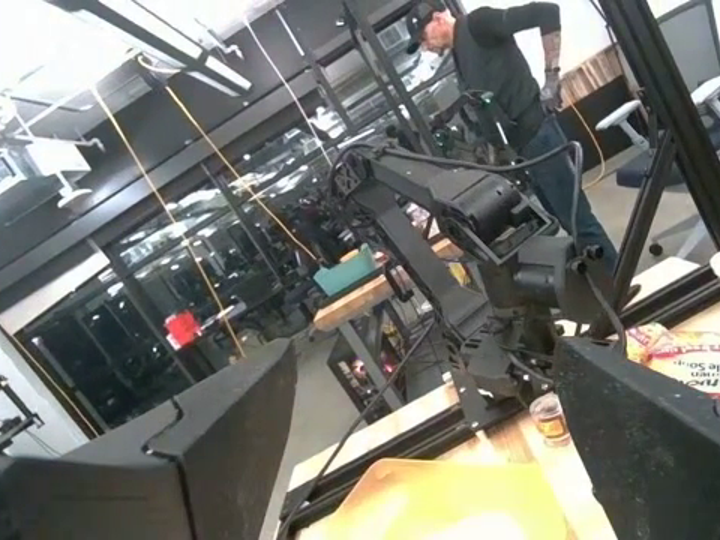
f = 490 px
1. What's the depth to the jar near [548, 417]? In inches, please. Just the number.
21.6
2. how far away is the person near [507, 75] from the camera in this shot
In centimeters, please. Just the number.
209.6
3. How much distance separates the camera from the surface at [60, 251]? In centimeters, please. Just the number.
449.9
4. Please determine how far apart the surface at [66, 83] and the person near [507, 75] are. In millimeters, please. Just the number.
3388
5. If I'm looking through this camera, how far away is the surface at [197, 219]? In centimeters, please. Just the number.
441.7
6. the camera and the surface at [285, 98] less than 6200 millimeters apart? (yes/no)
Yes
